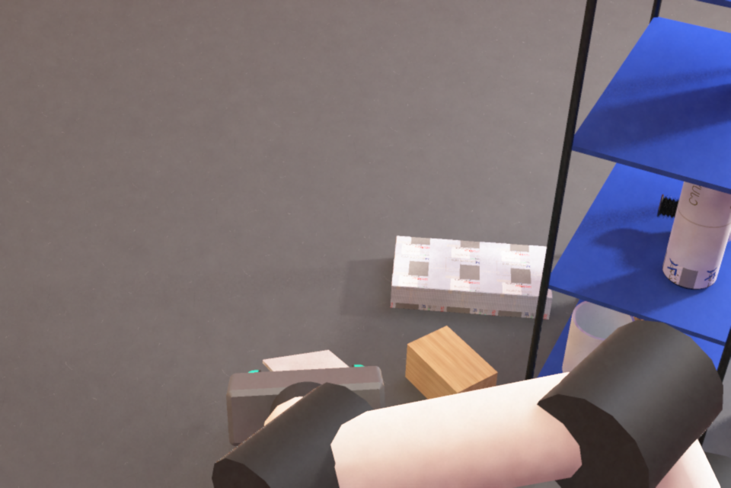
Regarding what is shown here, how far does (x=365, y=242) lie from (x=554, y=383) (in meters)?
0.63

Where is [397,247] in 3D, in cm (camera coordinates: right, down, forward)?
(3.9, 0.4, 131.6)

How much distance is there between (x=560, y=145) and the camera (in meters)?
1.58

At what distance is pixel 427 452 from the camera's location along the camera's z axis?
76.9 centimetres

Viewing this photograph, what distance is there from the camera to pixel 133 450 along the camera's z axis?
3.592 feet

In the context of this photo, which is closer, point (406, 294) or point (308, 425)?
point (308, 425)

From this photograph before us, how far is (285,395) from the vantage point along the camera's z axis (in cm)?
91.5

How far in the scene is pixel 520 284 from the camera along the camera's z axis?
1.27 m

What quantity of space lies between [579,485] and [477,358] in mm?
377

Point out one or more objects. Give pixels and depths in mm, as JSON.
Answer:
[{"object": "block", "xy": [446, 365], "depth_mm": 1134}]

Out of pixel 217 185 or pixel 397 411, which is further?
pixel 217 185

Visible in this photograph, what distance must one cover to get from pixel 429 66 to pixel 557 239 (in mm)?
485

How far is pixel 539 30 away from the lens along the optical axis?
6.150ft

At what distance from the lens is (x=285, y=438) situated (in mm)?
786

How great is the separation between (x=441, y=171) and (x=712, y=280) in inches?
21.09

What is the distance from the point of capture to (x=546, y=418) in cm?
75.8

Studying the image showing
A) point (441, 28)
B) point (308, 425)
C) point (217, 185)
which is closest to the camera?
point (308, 425)

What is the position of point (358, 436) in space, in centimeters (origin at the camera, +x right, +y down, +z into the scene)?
(-0.5, 14.2, 78.6)
